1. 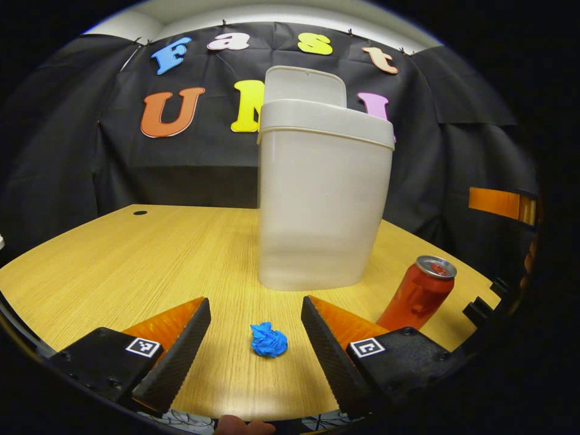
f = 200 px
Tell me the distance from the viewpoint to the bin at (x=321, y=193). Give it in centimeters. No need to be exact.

roughly 22 centimetres

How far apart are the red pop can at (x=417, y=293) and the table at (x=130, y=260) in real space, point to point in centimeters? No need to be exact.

roughly 42 centimetres

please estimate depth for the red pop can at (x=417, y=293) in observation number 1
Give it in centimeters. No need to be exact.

roughly 14 centimetres

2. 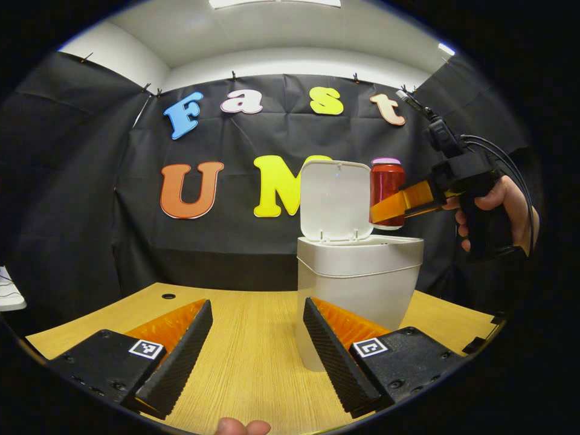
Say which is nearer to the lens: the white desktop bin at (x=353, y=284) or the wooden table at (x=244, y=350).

the white desktop bin

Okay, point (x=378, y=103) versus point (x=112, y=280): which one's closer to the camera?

point (x=112, y=280)

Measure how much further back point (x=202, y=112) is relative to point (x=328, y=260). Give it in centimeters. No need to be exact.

roughly 54 centimetres

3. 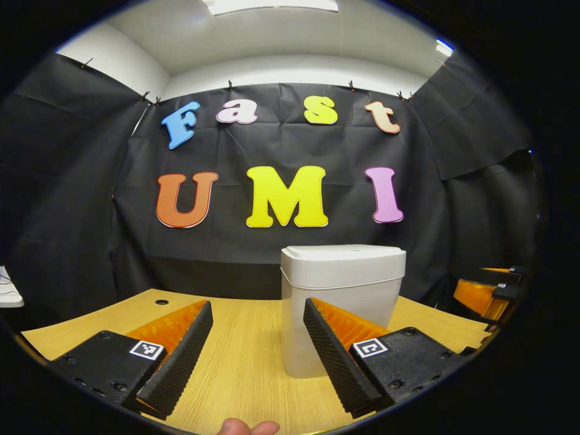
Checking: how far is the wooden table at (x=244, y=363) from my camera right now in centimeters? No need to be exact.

roughly 28 centimetres

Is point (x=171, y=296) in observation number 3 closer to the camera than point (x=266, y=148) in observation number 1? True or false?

false

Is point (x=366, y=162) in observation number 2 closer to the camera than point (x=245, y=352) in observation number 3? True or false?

false

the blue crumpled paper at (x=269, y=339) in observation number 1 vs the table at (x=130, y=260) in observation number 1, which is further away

the table

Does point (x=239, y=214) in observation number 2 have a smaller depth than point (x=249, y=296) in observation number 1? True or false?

false

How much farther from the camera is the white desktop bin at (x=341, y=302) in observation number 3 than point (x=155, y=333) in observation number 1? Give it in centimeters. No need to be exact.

16 centimetres

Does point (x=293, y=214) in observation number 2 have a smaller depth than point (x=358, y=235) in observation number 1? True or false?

false

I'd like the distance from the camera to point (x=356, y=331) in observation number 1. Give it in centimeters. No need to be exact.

roughly 9 centimetres

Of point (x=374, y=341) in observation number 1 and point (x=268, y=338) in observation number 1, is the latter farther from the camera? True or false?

true

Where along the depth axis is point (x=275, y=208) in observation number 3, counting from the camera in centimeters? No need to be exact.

roughly 79 centimetres

